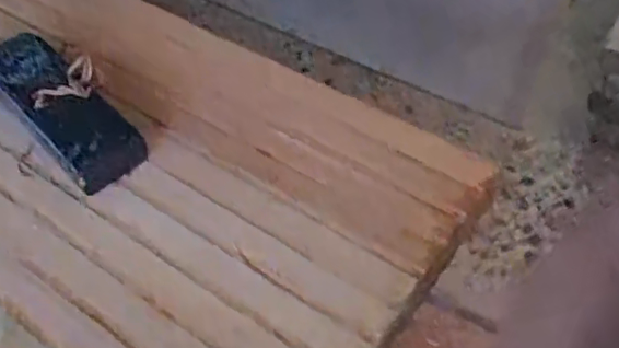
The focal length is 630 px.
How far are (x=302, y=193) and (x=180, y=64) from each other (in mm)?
201

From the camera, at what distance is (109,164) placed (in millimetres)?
517

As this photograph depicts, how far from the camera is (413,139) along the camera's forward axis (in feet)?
5.25

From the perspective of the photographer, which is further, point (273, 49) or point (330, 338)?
point (273, 49)

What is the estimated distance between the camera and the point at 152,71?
0.61 metres

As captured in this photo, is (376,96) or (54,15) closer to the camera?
(54,15)

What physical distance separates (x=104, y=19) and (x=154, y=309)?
32.7 cm

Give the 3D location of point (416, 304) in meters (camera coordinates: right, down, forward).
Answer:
(0.075, 0.091, 0.448)

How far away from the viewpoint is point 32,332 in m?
0.44

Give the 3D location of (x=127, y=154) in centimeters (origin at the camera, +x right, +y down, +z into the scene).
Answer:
(-15.1, -1.6, 52.7)

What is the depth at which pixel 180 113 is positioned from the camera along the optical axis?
56.9 centimetres

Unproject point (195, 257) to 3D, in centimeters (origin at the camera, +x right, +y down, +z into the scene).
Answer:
(-8.5, 6.2, 47.6)

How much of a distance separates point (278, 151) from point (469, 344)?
0.22 m

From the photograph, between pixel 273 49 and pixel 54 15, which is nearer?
pixel 54 15

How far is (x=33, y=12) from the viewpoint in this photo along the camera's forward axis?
26.67 inches

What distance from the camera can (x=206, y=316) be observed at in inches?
17.55

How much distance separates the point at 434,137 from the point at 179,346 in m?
1.30

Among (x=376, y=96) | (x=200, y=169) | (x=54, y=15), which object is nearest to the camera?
(x=200, y=169)

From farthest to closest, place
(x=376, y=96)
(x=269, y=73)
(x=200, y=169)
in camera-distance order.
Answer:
1. (x=376, y=96)
2. (x=269, y=73)
3. (x=200, y=169)

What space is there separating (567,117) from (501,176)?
1.259 feet

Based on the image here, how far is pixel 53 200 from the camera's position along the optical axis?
0.51m

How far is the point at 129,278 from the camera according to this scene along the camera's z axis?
0.47 meters

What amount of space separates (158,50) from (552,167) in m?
1.19
